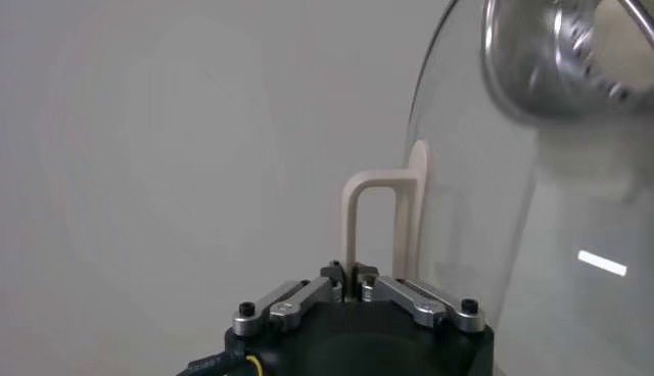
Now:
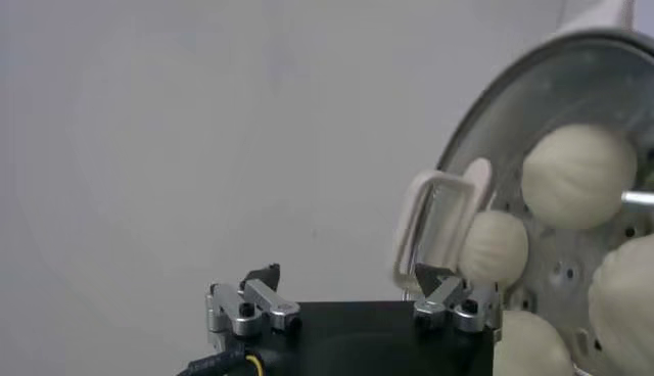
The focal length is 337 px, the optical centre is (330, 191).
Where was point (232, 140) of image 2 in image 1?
out of view
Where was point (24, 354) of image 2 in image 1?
[87, 218]
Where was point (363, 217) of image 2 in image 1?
[410, 31]
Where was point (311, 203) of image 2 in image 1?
[350, 22]
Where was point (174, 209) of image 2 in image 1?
[201, 49]
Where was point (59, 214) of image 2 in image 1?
[84, 70]
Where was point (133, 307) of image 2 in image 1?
[179, 161]
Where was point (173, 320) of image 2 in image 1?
[221, 171]
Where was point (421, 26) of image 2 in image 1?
out of view
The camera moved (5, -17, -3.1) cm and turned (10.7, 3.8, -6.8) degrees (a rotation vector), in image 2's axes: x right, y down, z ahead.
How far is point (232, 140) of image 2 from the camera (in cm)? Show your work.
Same point in image 1: out of view, so can't triangulate
Depth by eye ≈ 54.6 cm
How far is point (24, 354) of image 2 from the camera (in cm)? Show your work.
Same point in image 1: (87, 218)
Lens distortion: small
Corrected for the turn = (87, 218) rotated by (-10.7, -3.8, 6.8) degrees = (39, 253)
Shift in y = 253 − 354 = -101 px
Pixels from centre = 253 − 191 = 62 px
Depth = (focal length × move down − pixels from centre × move ahead) / shift = (337 × (-17) − 62 × (-3.1)) / (-101) = (-5729 − (-192.2)) / (-101) = -5536.8 / (-101) = 54.8 cm
